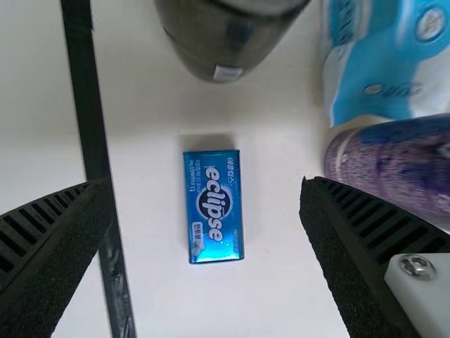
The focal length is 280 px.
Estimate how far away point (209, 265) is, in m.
0.215
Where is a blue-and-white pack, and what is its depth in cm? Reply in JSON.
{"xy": [387, 51], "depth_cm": 16.7}
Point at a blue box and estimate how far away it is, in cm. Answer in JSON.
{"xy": [211, 172], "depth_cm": 18.5}
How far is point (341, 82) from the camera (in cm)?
18.6
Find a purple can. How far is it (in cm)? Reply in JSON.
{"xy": [396, 161], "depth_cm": 14.2}
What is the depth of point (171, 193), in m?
0.208
